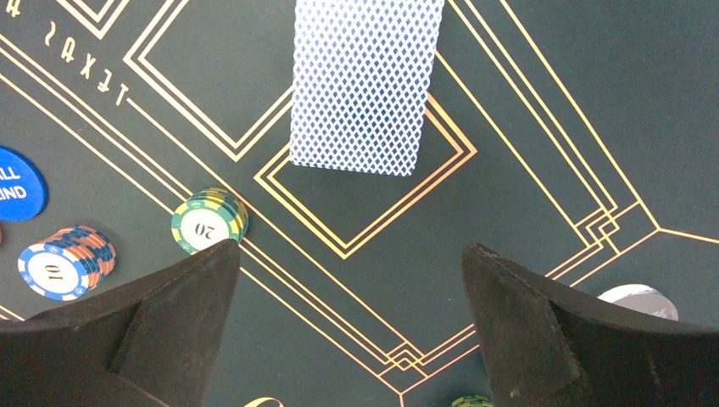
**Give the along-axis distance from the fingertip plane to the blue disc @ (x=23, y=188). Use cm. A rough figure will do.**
Approximately 7 centimetres.

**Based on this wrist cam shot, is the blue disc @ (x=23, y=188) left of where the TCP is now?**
Yes.

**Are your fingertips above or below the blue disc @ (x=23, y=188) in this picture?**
Below.

